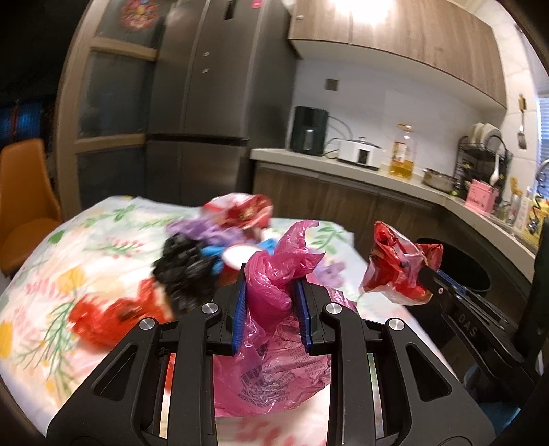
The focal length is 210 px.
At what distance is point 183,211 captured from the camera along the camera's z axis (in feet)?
1.75

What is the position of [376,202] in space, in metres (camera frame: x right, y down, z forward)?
(0.483, -0.075, 0.884)

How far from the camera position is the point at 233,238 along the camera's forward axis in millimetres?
323

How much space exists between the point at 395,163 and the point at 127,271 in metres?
1.34

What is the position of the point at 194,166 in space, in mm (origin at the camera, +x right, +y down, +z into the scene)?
(-401, -270, 1001)

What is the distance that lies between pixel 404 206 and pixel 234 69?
1014 mm

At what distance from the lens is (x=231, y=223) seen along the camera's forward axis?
0.36 metres

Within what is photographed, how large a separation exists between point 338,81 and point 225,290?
1592 mm

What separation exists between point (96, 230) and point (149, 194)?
955 mm

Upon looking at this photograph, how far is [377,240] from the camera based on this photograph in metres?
0.17

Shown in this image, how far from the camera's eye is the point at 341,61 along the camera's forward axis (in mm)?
1107

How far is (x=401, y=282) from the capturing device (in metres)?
0.16

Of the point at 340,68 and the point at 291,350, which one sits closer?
the point at 291,350

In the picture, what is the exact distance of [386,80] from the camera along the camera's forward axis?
1.08 m

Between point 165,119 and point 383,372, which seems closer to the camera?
point 383,372

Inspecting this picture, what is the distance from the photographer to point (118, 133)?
3.127 feet

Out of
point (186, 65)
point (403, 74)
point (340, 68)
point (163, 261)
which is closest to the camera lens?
point (163, 261)

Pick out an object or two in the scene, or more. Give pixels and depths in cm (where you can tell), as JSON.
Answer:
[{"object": "crumpled pink plastic bag", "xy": [294, 240], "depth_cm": 10.5}, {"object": "counter", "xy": [343, 168], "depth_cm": 88.2}, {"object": "black bag", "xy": [185, 270], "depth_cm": 19.8}, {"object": "orange chair", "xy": [24, 205]}, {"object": "red-and-clear plastic bag", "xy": [391, 270]}, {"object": "floral table", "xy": [69, 247]}]
